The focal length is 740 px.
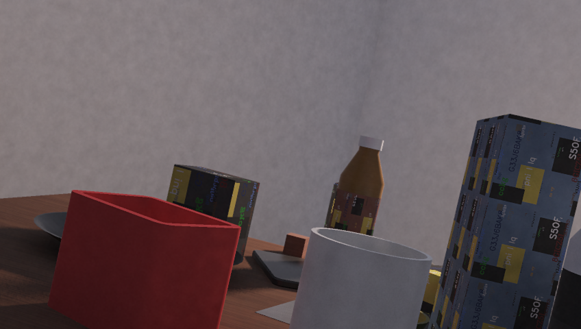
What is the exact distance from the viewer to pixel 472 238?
0.578m

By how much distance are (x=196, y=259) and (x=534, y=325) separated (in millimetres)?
256

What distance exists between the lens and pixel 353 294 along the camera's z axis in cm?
40.4

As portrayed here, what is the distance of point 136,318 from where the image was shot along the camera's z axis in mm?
479

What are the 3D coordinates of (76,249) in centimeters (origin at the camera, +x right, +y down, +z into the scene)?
(-15.1, 6.0, 51.9)

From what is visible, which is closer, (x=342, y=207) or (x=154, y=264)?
(x=154, y=264)

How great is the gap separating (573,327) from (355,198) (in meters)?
0.456

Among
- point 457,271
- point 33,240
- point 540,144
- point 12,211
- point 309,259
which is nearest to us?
point 309,259

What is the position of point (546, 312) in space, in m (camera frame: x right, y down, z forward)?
(0.190, 0.110, 0.549)

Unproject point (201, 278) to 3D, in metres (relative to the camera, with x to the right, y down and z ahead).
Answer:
(-0.061, 0.079, 0.511)

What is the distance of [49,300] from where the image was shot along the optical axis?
1.743 feet

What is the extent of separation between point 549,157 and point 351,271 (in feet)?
0.725

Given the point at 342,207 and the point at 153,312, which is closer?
the point at 153,312

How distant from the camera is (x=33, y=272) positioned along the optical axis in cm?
61.3

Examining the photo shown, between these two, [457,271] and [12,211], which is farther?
[12,211]

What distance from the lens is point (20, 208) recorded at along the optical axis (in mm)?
883

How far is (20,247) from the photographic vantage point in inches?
27.20

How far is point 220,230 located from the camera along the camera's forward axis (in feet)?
1.693

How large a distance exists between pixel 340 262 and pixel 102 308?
18.4cm

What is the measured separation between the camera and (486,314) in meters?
0.552

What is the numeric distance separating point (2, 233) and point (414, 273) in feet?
1.564

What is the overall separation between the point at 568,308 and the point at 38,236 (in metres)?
0.519

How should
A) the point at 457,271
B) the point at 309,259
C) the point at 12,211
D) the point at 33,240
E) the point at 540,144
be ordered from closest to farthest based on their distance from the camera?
the point at 309,259 → the point at 540,144 → the point at 457,271 → the point at 33,240 → the point at 12,211
